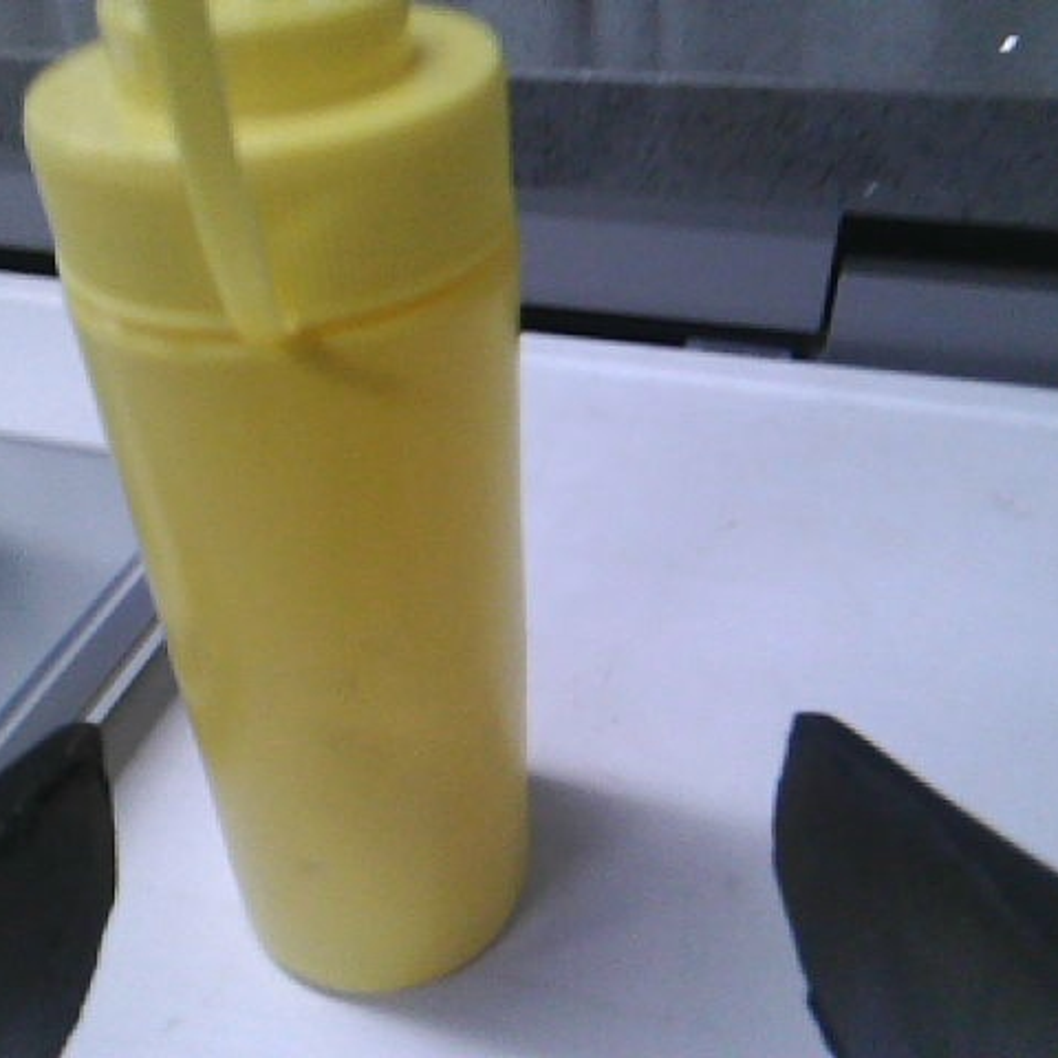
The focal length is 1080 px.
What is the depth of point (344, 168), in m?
0.12
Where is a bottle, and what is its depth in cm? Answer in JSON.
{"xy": [285, 232], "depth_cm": 12.0}
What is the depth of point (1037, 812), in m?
0.24
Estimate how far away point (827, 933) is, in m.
0.10
